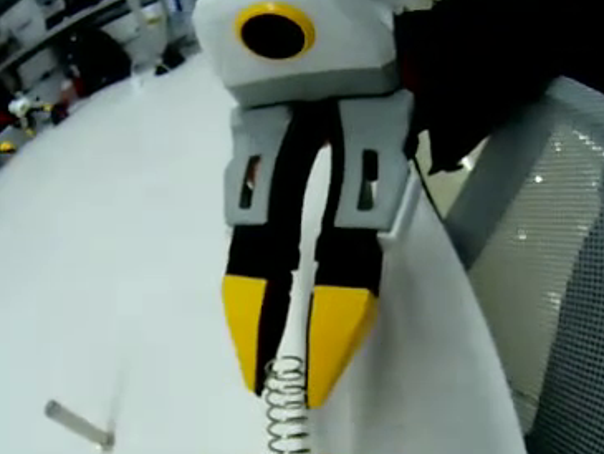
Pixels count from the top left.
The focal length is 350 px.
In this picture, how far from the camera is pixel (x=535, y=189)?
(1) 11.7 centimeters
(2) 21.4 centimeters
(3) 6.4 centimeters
2
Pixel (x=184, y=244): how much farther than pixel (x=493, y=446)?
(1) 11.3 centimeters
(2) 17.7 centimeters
2
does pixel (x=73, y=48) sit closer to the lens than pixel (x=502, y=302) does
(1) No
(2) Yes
1
